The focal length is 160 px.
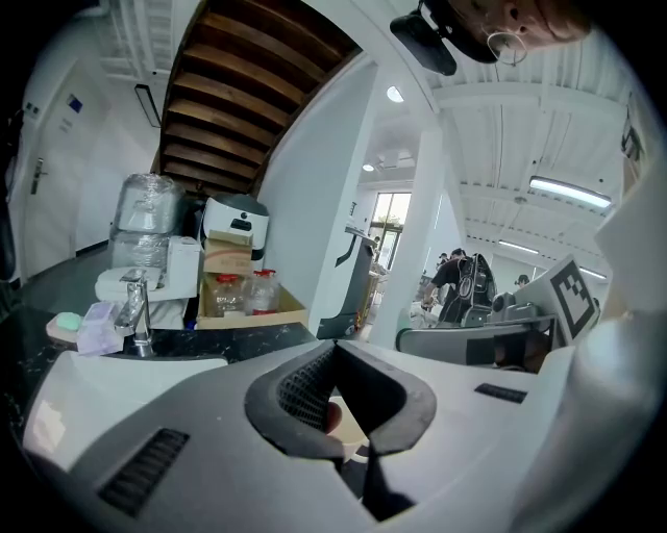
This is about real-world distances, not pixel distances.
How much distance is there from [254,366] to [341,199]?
2.920 ft

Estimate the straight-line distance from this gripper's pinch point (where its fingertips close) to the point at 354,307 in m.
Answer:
1.513

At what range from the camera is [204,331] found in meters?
0.364

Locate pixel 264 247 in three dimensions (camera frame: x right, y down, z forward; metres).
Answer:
(-0.655, -0.179, 1.411)

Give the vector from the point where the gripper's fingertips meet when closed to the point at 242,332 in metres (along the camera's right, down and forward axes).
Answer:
(-0.291, 0.153, 0.318)

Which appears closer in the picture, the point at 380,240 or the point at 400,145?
the point at 400,145

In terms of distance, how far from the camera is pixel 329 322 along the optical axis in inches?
54.70

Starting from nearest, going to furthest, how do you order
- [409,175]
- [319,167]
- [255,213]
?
[319,167], [255,213], [409,175]

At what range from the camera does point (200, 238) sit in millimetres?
1047

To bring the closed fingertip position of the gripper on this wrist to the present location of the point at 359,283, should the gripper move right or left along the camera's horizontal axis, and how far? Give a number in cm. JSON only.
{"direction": "right", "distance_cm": 24.0}

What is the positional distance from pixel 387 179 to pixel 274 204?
672.5 centimetres

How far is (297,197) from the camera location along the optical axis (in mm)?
1197

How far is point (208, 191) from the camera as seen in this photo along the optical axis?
1.717 metres

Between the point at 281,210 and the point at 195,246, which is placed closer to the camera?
the point at 195,246

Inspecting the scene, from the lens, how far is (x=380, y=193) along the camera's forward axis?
7064 millimetres

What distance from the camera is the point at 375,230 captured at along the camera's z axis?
709.7 centimetres

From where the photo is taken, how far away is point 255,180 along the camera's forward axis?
6.229 ft

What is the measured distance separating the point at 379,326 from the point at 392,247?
18.192 feet

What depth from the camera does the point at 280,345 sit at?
0.435 m

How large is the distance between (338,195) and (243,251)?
2.406 feet

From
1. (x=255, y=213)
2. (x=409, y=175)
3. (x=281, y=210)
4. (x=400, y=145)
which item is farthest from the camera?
(x=409, y=175)

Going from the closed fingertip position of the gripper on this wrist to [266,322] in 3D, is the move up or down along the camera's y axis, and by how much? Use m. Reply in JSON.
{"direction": "down", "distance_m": 0.216}

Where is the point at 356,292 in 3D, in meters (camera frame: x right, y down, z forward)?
(0.229, 0.256, 1.535)

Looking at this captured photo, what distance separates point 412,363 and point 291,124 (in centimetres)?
201.5

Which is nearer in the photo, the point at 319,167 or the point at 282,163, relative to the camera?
the point at 319,167

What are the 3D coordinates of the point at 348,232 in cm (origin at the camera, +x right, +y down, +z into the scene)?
(12.7, -28.7, 132.5)

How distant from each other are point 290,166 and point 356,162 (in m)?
0.914
